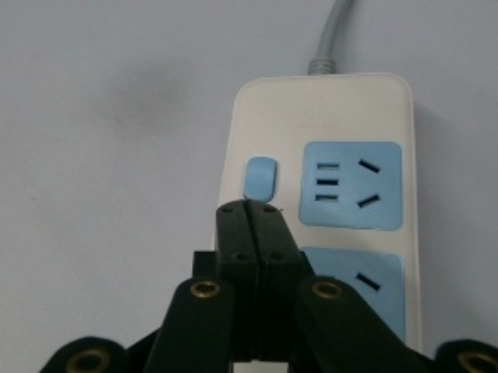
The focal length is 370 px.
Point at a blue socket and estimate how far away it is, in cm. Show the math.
Position in the image: (351, 184)
Edges: (303, 186), (402, 186)
Size in the image = 402 - 303 = 99 px
Physical size: about 3.4 cm
Depth = focal length * physical size / size in the image = 370 * 3.4 / 99 = 12.7 cm
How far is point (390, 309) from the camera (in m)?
0.11
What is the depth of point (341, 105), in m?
0.14
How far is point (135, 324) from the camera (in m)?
0.16
